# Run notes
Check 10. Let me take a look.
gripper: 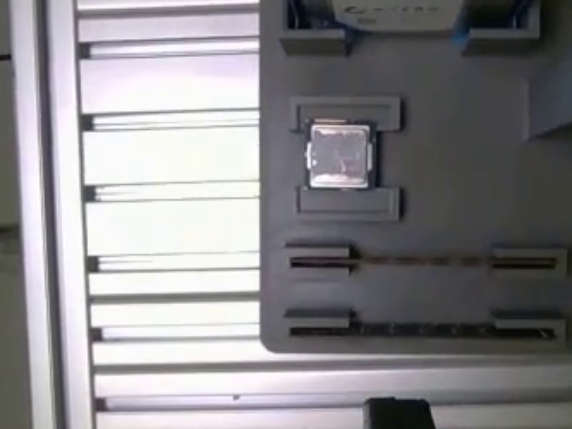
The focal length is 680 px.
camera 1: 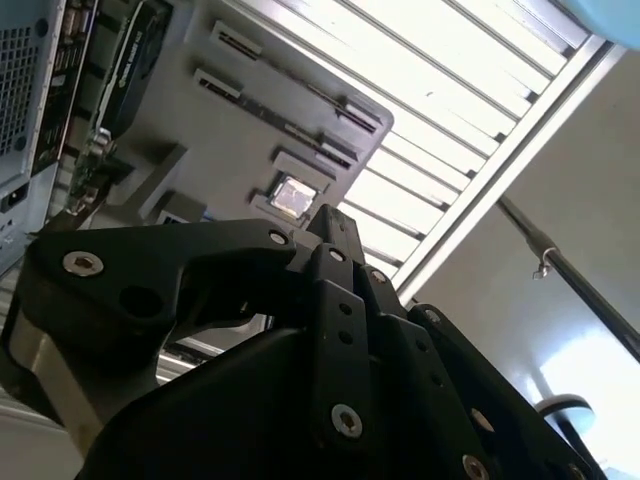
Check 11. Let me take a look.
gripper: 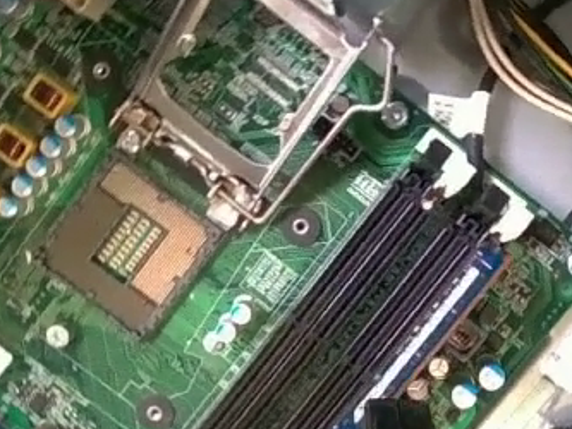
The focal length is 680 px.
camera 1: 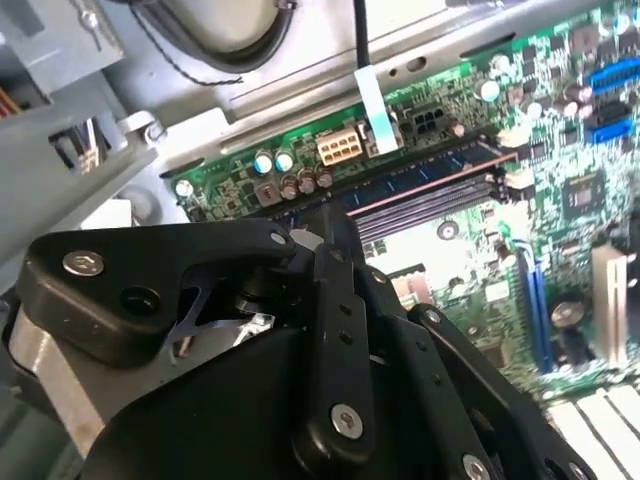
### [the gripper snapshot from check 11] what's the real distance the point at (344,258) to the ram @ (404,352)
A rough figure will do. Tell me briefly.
Roughly 33 millimeters in a straight line.

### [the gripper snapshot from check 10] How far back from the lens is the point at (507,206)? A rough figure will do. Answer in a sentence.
The depth is 351 millimeters.

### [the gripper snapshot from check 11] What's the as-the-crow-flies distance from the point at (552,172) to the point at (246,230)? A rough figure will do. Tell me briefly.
Approximately 97 millimeters.

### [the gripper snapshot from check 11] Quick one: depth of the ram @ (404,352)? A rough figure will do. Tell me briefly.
Roughly 194 millimeters from the viewpoint.

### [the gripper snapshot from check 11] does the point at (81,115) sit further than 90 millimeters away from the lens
yep

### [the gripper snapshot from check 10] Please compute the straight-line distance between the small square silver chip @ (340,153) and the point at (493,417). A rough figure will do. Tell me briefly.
168 millimeters

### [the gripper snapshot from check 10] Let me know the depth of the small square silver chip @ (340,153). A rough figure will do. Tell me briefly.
Somewhere near 351 millimeters.

